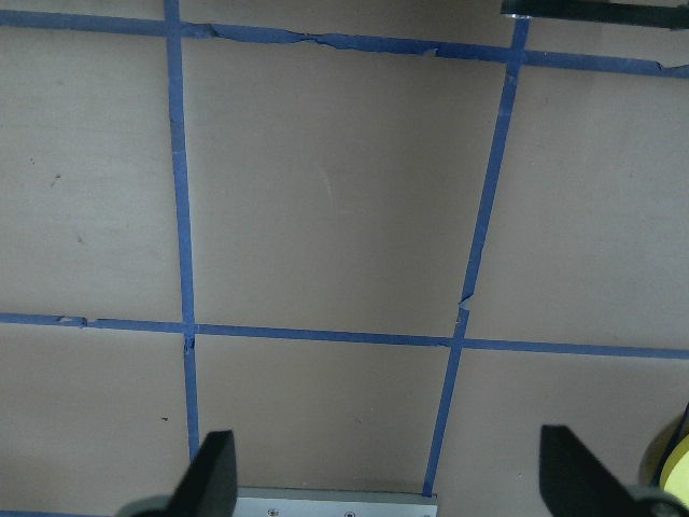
> Out of the point at (377, 436) and the point at (14, 53), which is closer in? Tell me briefly.
The point at (14, 53) is closest.
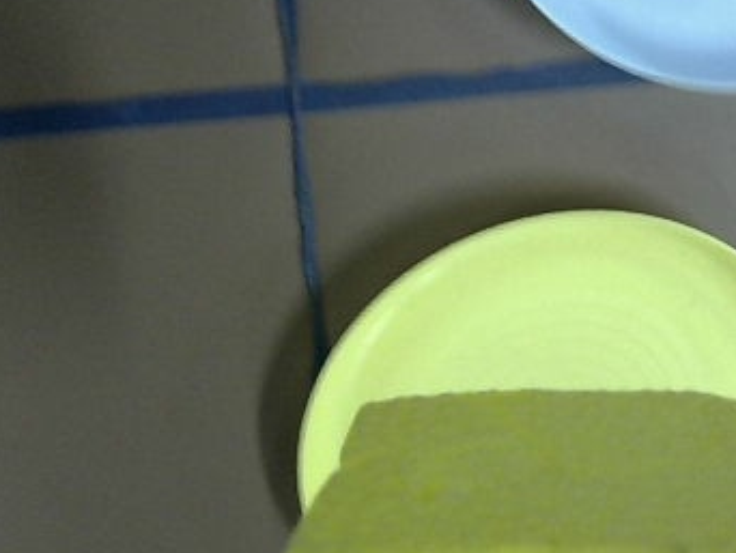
> Out of the point at (668, 287) and the point at (373, 530), which is closer in? Tell me briefly.
The point at (373, 530) is closest.
